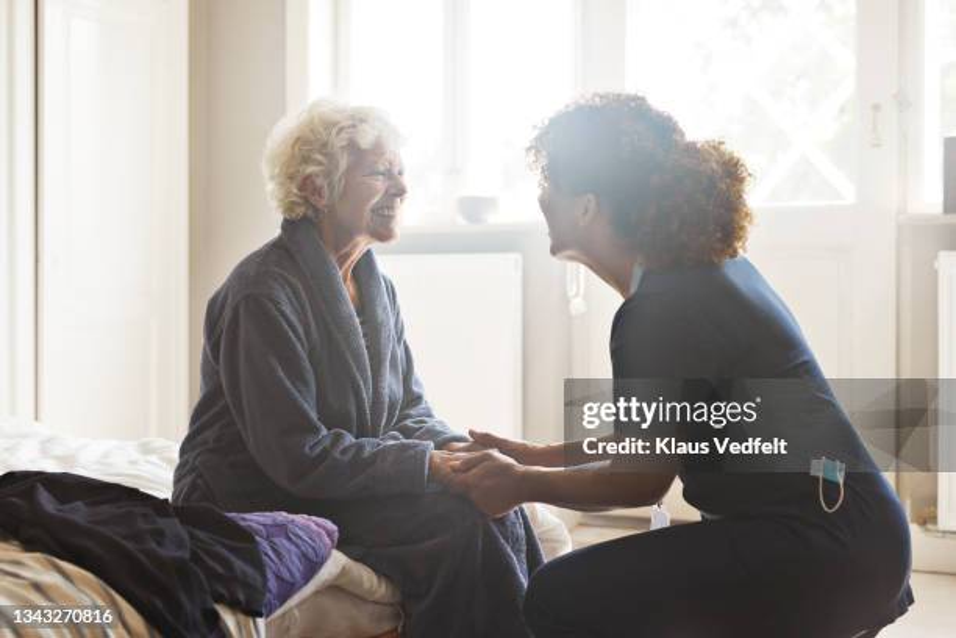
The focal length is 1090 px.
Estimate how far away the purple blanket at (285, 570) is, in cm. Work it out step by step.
Edges: (235, 522), (332, 522)
Actual span ≈ 13.6 cm
Apparent span = 332 − 235 = 97 px
Depth = focal length × actual span ÷ apparent span = 1090 × 13.6 ÷ 97 = 152.8 cm
